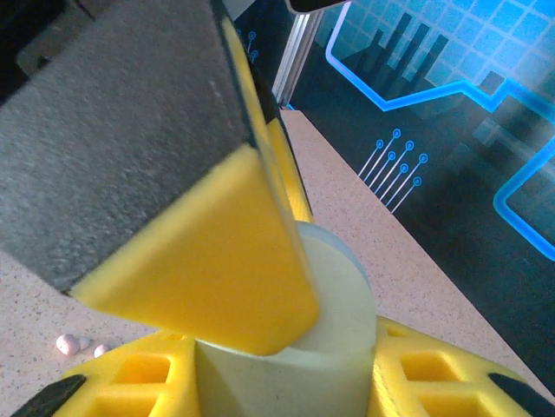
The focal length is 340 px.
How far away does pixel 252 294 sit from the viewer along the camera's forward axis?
0.061 m

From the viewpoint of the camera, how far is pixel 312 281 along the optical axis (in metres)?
0.068

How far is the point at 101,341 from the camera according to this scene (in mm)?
344

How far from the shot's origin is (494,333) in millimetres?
538

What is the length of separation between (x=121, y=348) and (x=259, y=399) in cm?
3.1

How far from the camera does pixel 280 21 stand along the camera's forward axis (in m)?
0.760

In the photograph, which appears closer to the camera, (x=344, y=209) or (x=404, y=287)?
(x=404, y=287)

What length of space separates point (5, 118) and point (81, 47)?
14mm

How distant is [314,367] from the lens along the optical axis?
0.065 meters

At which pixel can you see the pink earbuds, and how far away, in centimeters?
(79, 347), 33.2 centimeters

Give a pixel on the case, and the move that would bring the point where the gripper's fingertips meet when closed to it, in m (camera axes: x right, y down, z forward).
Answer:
[338,301], offset (0.011, -0.016, -0.022)

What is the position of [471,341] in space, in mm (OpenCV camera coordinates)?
(291, 196, 508)

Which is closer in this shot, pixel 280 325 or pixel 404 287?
pixel 280 325

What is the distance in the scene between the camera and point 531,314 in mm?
499

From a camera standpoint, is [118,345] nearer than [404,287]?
Yes

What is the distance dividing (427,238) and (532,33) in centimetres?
34.0

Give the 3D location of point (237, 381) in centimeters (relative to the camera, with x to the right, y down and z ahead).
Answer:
(-0.8, 3.4, 6.9)

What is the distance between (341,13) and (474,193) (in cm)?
46.2

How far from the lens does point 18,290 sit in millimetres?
352
